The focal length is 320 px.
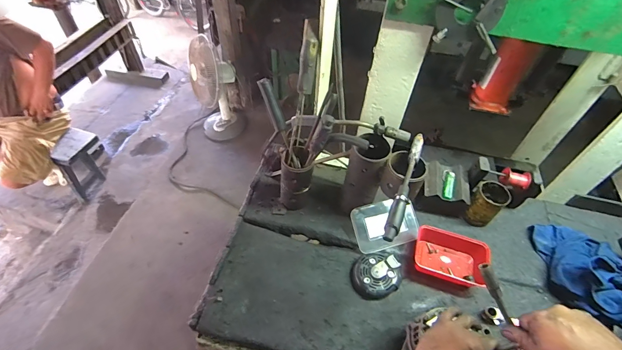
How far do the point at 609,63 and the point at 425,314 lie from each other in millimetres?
1070

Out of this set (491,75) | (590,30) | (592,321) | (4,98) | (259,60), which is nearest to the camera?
(592,321)

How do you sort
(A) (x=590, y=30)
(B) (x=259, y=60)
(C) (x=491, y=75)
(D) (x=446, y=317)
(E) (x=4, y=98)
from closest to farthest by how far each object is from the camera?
(D) (x=446, y=317)
(A) (x=590, y=30)
(C) (x=491, y=75)
(E) (x=4, y=98)
(B) (x=259, y=60)

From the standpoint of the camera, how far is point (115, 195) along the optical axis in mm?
2250

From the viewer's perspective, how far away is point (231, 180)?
219.7 centimetres

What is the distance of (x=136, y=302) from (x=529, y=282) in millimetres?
1563

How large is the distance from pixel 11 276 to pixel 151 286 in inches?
48.76

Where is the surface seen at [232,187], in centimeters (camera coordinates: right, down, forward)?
(-52.3, 8.4, 213.4)

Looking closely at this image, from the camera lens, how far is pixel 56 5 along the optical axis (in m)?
2.071

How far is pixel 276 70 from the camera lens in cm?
228.7

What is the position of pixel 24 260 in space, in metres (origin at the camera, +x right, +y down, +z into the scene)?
(-1.837, 0.549, 2.071)

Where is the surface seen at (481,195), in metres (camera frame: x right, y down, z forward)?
(0.444, 0.053, 0.830)

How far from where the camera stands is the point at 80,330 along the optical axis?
1.403 metres

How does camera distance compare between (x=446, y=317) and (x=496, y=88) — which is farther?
(x=496, y=88)

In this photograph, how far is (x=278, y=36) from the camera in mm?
2384

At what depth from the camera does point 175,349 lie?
1.320m

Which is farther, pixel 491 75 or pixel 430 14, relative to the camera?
pixel 491 75

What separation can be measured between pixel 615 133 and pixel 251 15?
6.354ft

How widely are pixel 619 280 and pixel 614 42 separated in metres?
0.529

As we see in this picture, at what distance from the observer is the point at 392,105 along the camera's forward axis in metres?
0.975

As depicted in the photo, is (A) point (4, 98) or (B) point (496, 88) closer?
(B) point (496, 88)

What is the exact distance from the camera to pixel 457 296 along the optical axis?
763 mm

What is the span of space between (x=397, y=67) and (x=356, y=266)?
0.551 metres
